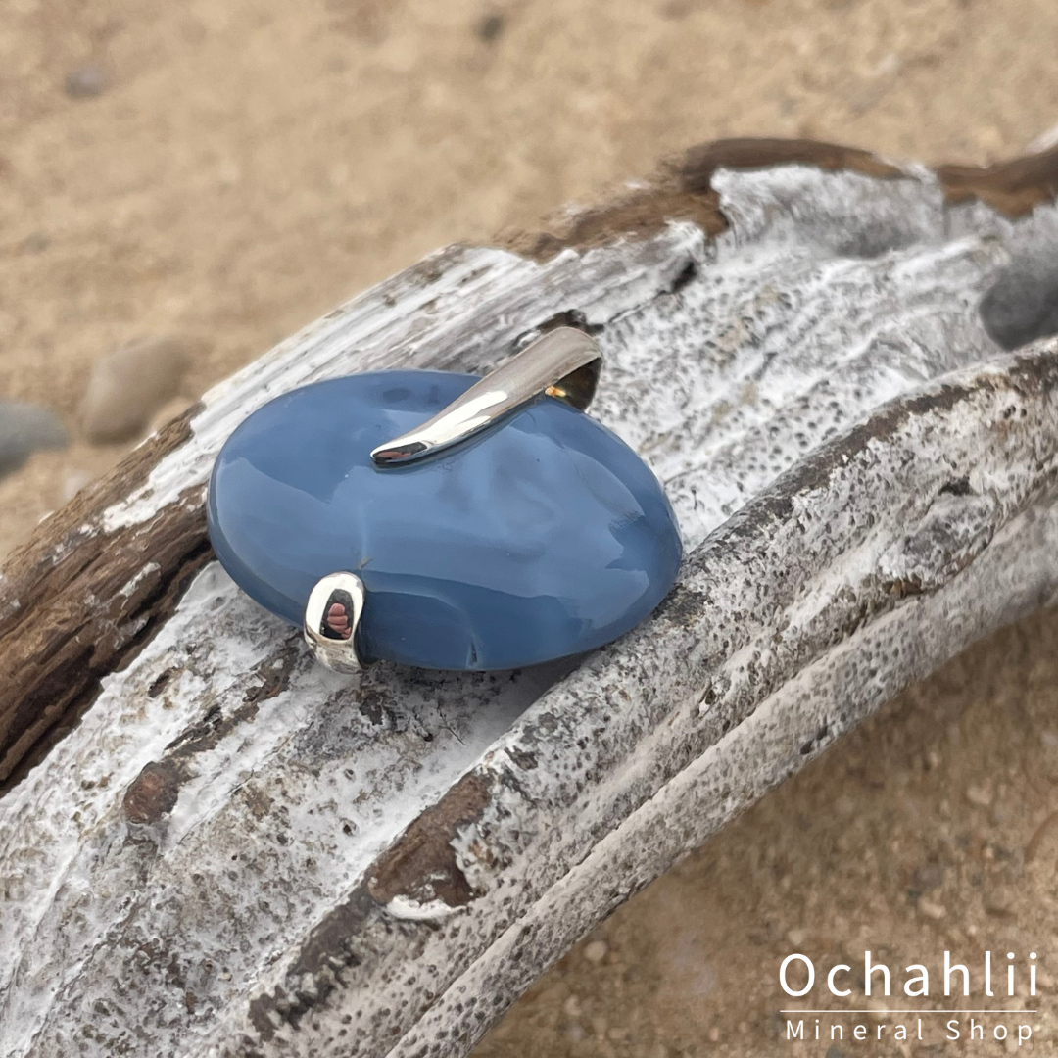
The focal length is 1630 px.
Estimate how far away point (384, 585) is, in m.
0.10
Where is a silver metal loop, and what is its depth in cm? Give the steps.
Position in the image: (504, 395)
Opposite edges: (375, 462), (598, 346)
Size in the image = √((598 − 375)² + (462 − 346)²) = 251 px
Physical size ≈ 1.7 cm
Depth = focal length × physical size ÷ size in the image = 1630 × 1.7 ÷ 251 = 11.0 cm
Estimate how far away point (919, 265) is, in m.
0.15
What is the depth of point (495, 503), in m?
0.10
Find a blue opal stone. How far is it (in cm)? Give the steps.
Position in the image: (446, 524)
Opposite edges: (211, 483), (677, 565)
Size in the image = √((677 − 211)² + (565 − 483)²) = 473 px
Physical size ≈ 3.1 cm
Depth = focal length × physical size ÷ size in the image = 1630 × 3.1 ÷ 473 = 10.7 cm
